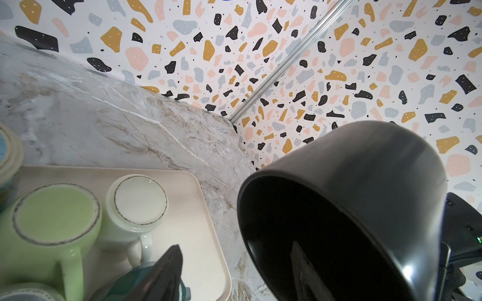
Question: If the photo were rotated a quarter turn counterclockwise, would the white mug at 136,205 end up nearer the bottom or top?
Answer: Bottom.

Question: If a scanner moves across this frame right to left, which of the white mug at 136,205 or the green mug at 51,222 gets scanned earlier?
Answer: The white mug.

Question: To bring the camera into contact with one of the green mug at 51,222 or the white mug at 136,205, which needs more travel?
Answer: The white mug.

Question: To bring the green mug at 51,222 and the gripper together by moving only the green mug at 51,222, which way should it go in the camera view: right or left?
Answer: Right.

